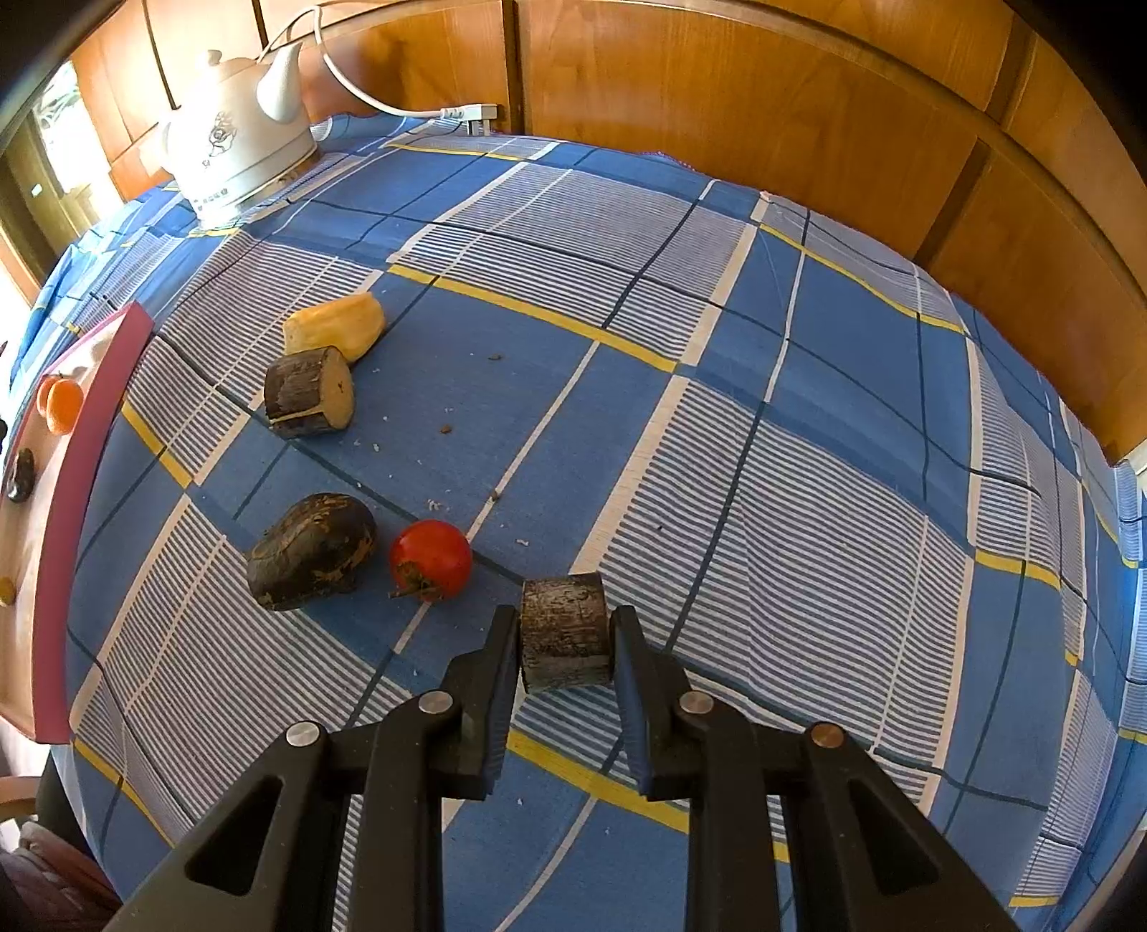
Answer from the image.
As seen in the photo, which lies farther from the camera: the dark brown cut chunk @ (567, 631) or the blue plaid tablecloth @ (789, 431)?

The blue plaid tablecloth.

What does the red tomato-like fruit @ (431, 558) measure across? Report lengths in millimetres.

26 millimetres.

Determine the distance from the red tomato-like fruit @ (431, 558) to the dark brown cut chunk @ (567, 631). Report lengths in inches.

2 inches.

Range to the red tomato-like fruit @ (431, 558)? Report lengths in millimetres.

124 millimetres.

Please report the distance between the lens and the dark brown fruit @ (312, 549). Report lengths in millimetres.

109 millimetres.

